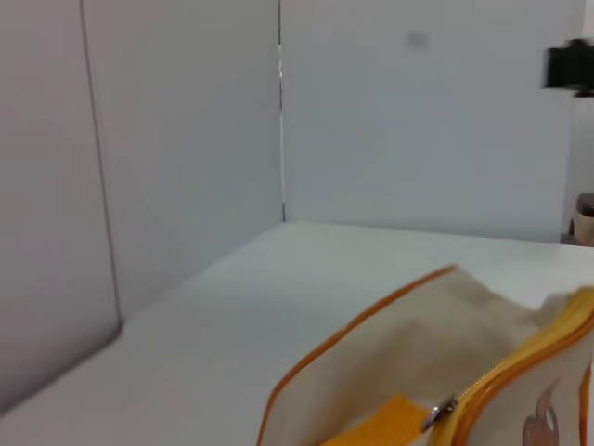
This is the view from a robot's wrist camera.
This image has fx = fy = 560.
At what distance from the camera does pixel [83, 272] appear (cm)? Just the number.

50.2

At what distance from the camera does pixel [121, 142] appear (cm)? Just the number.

53.4

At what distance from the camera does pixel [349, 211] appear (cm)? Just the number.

87.1

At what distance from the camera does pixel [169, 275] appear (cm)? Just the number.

62.4

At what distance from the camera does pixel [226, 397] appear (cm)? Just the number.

42.5

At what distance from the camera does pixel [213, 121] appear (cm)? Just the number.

68.6

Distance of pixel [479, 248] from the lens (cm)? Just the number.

74.1

